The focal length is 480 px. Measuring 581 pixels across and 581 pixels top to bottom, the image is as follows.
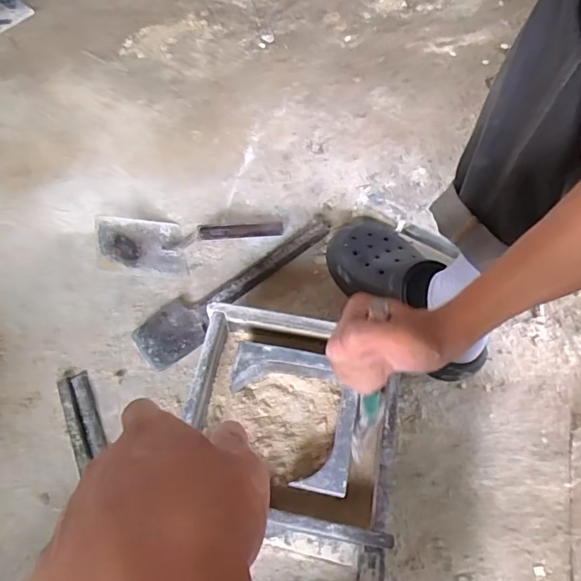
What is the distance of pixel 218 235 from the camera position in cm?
74.0

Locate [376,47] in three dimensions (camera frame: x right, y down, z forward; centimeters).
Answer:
(18.5, -52.3, 103.4)

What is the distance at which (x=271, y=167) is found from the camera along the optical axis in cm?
85.3

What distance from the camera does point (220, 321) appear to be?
571 millimetres

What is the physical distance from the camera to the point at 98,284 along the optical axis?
762mm

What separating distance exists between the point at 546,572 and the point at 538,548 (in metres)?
0.02

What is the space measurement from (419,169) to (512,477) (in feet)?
1.68

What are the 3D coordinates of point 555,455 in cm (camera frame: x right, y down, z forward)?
(33.6, 20.8, 60.8)

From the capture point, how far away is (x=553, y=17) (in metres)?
0.47

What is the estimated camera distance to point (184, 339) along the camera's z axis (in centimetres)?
68.8

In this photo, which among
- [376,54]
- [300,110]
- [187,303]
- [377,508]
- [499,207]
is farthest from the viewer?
[376,54]

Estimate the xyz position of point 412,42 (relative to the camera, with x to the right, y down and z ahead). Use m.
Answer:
(0.255, -0.520, 1.009)

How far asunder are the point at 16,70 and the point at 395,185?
82.8cm

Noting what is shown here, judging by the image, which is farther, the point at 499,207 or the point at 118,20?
the point at 118,20

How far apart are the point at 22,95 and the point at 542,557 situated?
1163 mm

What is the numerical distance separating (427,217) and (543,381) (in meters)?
0.31

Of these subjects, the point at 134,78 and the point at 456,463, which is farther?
the point at 134,78

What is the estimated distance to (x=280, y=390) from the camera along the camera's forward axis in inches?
23.04

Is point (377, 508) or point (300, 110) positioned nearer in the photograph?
point (377, 508)

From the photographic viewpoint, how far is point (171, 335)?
0.69 metres

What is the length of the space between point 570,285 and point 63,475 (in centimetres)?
63.5

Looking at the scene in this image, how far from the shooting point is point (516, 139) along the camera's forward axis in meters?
0.50

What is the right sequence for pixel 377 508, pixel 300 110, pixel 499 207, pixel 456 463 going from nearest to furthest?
pixel 377 508 < pixel 499 207 < pixel 456 463 < pixel 300 110
